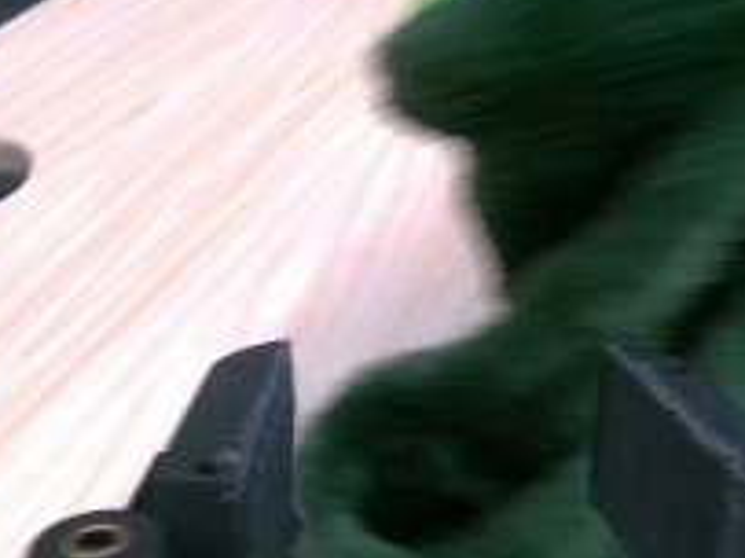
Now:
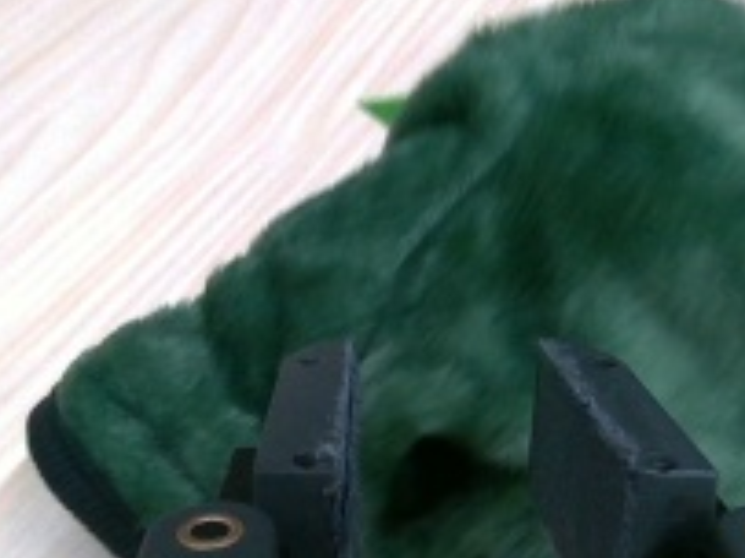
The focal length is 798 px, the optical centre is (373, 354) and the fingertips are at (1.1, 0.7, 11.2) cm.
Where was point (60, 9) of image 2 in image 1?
[153, 253]
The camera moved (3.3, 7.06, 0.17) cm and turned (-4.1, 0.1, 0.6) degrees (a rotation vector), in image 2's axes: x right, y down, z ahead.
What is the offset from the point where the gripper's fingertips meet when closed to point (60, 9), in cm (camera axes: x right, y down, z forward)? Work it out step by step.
Same point in image 1: (153, 253)
Lens distortion: small
With the camera's turn undone = (153, 253) rotated by (4.1, -0.1, -0.6) degrees = (148, 197)
Parallax in y = 197 − 9 = 188 px
Pixels from centre = 197 − 354 = -157 px
Depth = (focal length × move down − pixels from centre × move ahead) ÷ parallax = (798 × 7.06 − (-157) × 0.17) ÷ 188 = (5633.88 − (-26.69)) ÷ 188 = 5660.57 ÷ 188 = 30.1 cm
Right of the camera = (x − centre x) × depth ÷ focal length = (60 − 373) × 30.1 ÷ 798 = -11.8 cm
Down from the camera = (y − centre y) × depth ÷ focal length = (9 − 354) × 30.1 ÷ 798 = -13.0 cm
From the fingertips = (right, down, depth) − fingertips = (-11.8, -13.0, 30.1) − (1.1, 0.7, 11.2) = (-12.9, -13.7, 18.9) cm
Between the fingers? no
